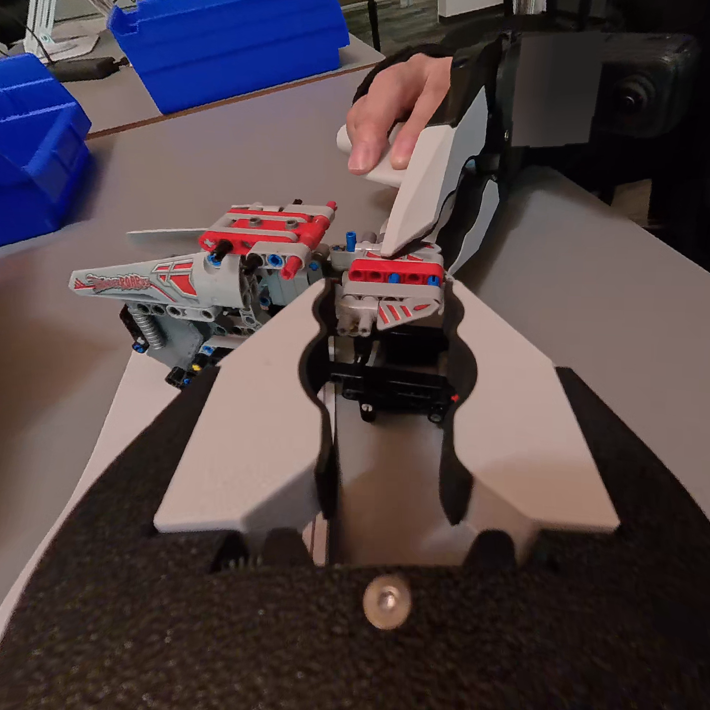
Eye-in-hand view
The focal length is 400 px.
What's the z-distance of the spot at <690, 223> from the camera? 25.2 cm
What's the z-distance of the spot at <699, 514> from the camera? 6.2 cm
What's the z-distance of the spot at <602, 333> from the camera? 20.8 cm
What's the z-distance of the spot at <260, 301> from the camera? 18.2 cm
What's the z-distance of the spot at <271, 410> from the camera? 8.6 cm
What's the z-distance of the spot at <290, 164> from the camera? 39.8 cm
